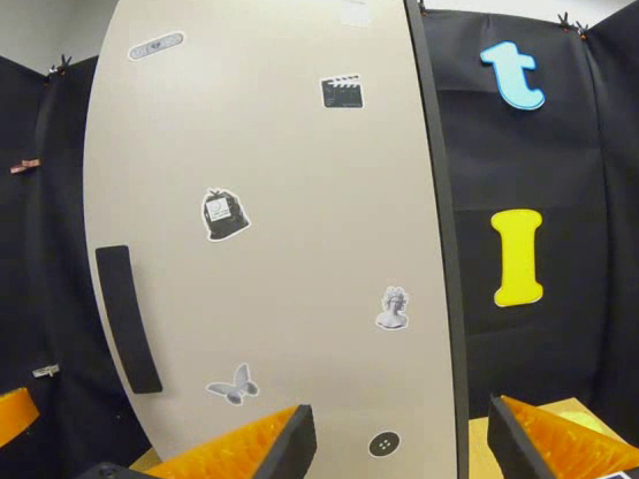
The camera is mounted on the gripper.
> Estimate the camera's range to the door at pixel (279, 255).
That's 290 millimetres.
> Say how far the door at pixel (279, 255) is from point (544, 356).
846 millimetres
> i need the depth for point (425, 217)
Point (425, 217) sits about 324 millimetres away.
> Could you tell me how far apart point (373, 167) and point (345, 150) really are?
Straight line: 30 millimetres.
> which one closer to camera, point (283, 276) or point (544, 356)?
point (283, 276)
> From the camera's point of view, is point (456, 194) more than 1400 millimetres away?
no
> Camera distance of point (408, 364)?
The camera is 321 millimetres from point (408, 364).
